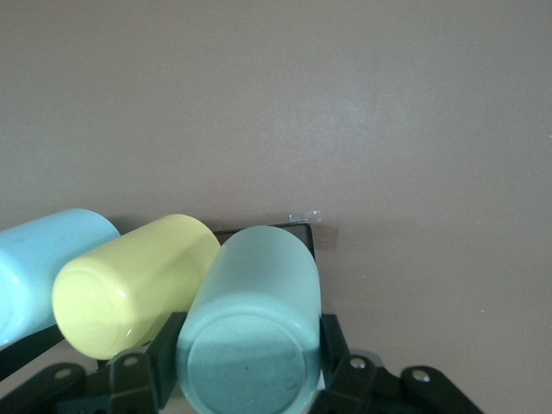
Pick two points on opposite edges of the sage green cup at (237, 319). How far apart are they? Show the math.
Real span ≈ 5.2 cm
Opposite edges: (185, 319), (319, 319)
Apparent span = 319 - 185 = 134 px
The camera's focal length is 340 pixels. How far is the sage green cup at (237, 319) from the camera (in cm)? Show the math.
Distance = focal length * real span / apparent span = 340 * 5.2 / 134 = 13.2 cm
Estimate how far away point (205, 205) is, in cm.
32.6
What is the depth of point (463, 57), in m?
0.303
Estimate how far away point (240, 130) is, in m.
0.318
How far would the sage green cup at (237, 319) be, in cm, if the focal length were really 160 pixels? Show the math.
Distance = focal length * real span / apparent span = 160 * 5.2 / 134 = 6.2 cm
